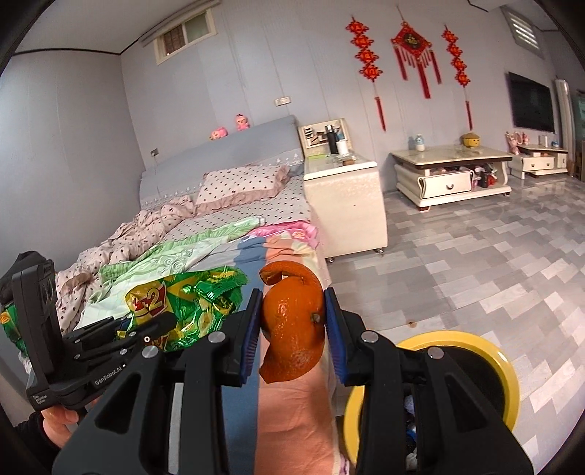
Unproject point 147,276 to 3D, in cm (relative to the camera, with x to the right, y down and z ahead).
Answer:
(-66.7, 17.7, 85.7)

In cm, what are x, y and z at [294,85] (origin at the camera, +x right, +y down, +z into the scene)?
(0.9, -157.9, 194.7)

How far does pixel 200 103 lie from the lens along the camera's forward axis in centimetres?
206.2

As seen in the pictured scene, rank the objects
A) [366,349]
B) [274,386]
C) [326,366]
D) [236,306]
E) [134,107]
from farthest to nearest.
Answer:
[134,107], [326,366], [274,386], [236,306], [366,349]

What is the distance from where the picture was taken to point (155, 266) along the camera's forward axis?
90.9 cm

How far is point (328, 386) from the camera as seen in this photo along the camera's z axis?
1.097 ft

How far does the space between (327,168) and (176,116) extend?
207.5cm

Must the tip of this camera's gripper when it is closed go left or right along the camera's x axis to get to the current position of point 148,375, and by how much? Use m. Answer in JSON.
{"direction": "left", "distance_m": 0.049}

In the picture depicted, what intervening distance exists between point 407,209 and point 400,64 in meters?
1.64

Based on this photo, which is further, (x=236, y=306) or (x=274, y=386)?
(x=274, y=386)

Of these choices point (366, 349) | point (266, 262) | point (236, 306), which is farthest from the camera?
point (266, 262)

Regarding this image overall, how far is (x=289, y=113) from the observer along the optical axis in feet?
6.89

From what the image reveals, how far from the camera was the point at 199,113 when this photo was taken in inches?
83.49

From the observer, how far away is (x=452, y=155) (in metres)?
1.62

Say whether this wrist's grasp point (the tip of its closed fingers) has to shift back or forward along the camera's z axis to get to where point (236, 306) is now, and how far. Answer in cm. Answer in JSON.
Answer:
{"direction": "forward", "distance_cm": 5.6}

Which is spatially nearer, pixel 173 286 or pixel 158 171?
pixel 173 286

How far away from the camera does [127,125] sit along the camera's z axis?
6.696 ft

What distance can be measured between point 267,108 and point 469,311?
95.39 inches

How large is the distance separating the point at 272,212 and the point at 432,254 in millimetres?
1063

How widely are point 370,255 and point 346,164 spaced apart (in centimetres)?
61.9

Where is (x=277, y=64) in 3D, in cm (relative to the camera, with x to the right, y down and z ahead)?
(-17.1, -181.4, 183.9)

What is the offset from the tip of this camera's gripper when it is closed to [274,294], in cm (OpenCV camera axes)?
(-1.1, -0.8, -1.9)

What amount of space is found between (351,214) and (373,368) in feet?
4.32

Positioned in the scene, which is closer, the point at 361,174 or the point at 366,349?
the point at 366,349

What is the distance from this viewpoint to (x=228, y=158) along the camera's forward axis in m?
2.04

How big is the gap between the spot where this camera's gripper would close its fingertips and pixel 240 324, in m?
0.05

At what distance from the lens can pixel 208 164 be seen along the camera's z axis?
207.7 centimetres
